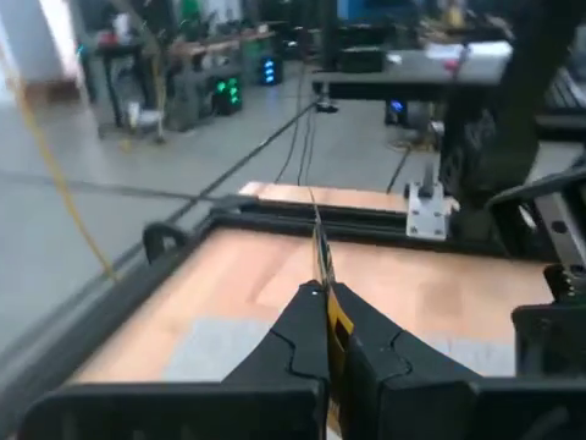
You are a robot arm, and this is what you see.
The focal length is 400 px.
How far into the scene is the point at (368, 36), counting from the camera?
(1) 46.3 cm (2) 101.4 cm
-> 2
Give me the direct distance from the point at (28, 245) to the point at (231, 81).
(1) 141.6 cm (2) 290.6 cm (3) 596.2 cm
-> 2
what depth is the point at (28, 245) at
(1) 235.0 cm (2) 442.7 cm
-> 1
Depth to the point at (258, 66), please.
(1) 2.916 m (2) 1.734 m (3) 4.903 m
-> 3
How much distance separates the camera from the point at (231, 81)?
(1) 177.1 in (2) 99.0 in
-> 1
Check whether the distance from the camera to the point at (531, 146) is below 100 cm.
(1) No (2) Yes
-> 2
